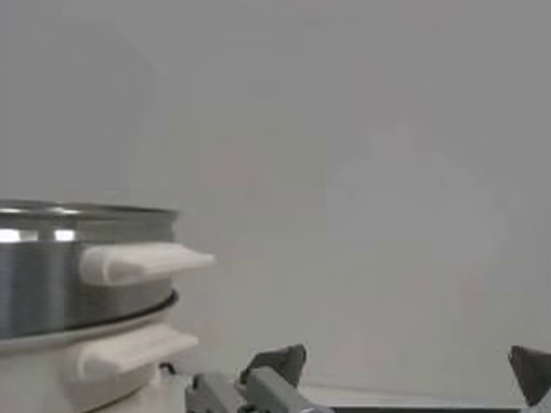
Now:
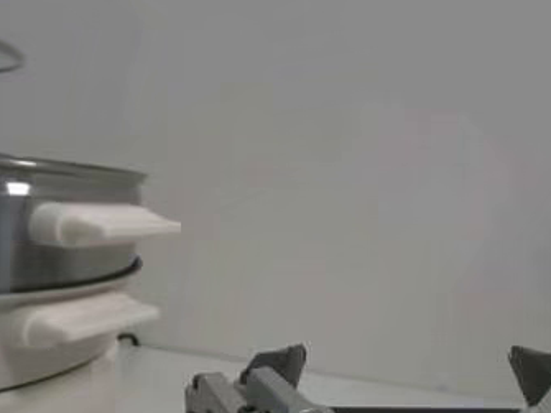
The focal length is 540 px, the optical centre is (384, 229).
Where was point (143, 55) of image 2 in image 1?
[164, 96]
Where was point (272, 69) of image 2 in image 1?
[286, 100]
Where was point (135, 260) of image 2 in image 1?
[172, 293]
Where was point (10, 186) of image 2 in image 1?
[58, 234]
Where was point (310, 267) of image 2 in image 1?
[335, 286]
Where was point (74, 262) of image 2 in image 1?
[119, 299]
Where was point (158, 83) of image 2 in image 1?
[180, 121]
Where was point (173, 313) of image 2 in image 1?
[207, 340]
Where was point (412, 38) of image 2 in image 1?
[417, 59]
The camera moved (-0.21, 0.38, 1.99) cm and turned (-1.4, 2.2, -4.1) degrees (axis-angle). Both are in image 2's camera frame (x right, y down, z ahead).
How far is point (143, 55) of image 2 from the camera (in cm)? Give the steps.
Same point in image 1: (164, 96)
Lens distortion: small
Corrected for the turn = (164, 96) rotated by (1.4, -2.2, 4.1) degrees = (149, 63)
Parallax in y = 63 - 55 = 8 px, too small to triangulate
Estimated depth ≈ 65.7 cm
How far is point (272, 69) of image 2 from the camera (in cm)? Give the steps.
Same point in image 1: (286, 100)
Lens distortion: small
Corrected for the turn = (286, 100) rotated by (1.4, -2.2, 4.1) degrees = (274, 77)
Parallax in y = 77 - 69 = 8 px, too small to triangulate
Estimated depth ≈ 64.6 cm
